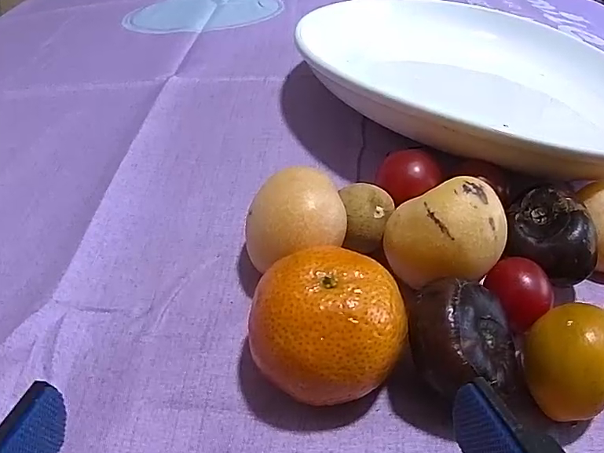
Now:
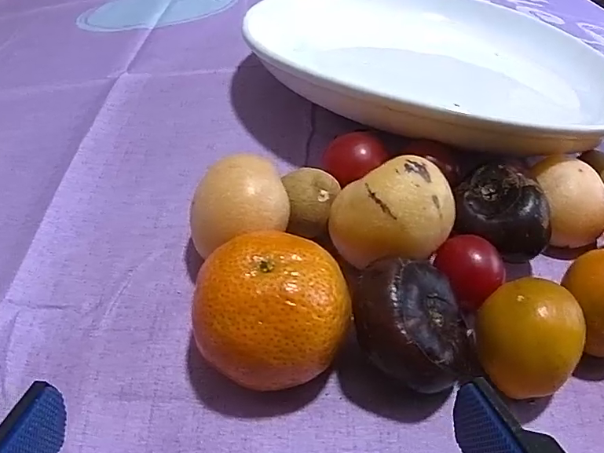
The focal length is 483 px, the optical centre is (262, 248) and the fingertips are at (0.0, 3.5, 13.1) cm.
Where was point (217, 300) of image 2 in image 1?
[280, 314]
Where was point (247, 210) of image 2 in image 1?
[307, 224]
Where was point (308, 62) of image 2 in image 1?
[361, 75]
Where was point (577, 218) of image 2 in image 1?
out of view
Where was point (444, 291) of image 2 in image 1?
[496, 313]
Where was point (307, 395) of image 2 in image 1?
[358, 410]
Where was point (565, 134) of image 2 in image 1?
out of view
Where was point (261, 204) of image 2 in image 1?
[321, 218]
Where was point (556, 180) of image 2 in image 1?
[602, 205]
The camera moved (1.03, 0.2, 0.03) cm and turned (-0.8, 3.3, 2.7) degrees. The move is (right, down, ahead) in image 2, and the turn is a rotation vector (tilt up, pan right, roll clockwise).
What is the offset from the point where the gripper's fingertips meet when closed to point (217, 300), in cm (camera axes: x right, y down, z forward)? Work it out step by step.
In image 1: (280, 314)
Lens distortion: small
Corrected for the turn = (280, 314) rotated by (0.8, -3.3, -2.7) degrees = (255, 307)
Disparity in x = 255 - 217 = 38 px
Pixels from centre = 255 - 262 = -7 px
Depth = (focal length · move right - pixels from centre · move ahead) / disparity = (483 · 1.03 - (-7) · 0.03) / 38 = (497.49 - (-0.21)) / 38 = 497.7 / 38 = 13.1 cm
Right of the camera = (x - centre x) · depth / focal length = (217 - 262) · 13.1 / 483 = -1.2 cm
Down from the camera = (y - centre y) · depth / focal length = (300 - 248) · 13.1 / 483 = 1.4 cm
From the fingertips = (right, down, depth) - fingertips = (-1.2, 1.4, 13.1) - (0.0, 3.5, 13.1) = (-1.2, -2.1, 0.0) cm
Between the fingers? no
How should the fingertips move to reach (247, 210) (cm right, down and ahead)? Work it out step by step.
In image 1: (307, 224)
Lens distortion: small
Corrected for the turn = (307, 224) rotated by (0.8, -3.3, -2.7) degrees = (278, 216)
Disparity in x = 278 - 247 = 31 px
Pixels from centre = 278 - 262 = 16 px
Depth = (focal length · move right - pixels from centre · move ahead) / disparity = (483 · 1.03 - 16 · 0.03) / 31 = (497.49 - 0.48) / 31 = 497.01 / 31 = 16.0 cm
Right of the camera = (x - centre x) · depth / focal length = (247 - 262) · 16.0 / 483 = -0.5 cm
Down from the camera = (y - centre y) · depth / focal length = (210 - 248) · 16.0 / 483 = -1.3 cm
From the fingertips = (right, down, depth) - fingertips = (-0.5, -1.3, 16.0) - (0.0, 3.5, 13.1) = (-0.5, -4.8, 2.9) cm
Between the fingers? no
